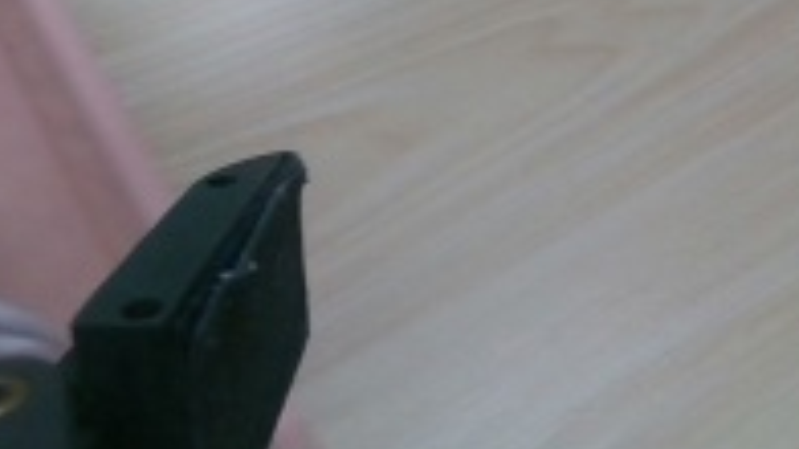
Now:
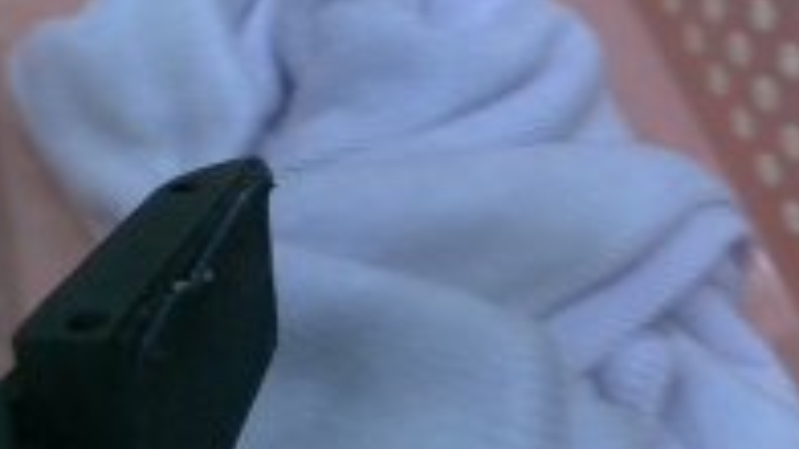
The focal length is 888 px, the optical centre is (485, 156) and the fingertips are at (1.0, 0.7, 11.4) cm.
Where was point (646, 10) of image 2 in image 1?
[39, 113]
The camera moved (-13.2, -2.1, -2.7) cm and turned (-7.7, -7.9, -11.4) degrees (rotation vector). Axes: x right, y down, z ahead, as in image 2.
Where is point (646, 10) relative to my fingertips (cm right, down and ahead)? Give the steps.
Match in image 1: (39, 113)
Lens distortion: small
Corrected for the turn = (39, 113) rotated by (7.7, 7.9, 11.4) degrees = (203, -75)
Shift in x = 203 - 646 = -443 px
Pixels from centre = 203 - 485 = -282 px
Depth = (focal length × move right - pixels from centre × move ahead) / shift = (888 × (-13.2) - (-282) × (-2.7)) / (-443) = (-11721.6 - 761.4) / (-443) = -12483 / (-443) = 28.2 cm
Right of the camera = (x - centre x) × depth / focal length = (646 - 485) × 28.2 / 888 = 5.1 cm
Down from the camera = (y - centre y) × depth / focal length = (10 - 156) × 28.2 / 888 = -4.6 cm
Offset = (right, down, depth) - fingertips = (5.1, -4.6, 28.2) - (1.0, 0.7, 11.4) = (4.1, -5.3, 16.8) cm
Between the fingers? no
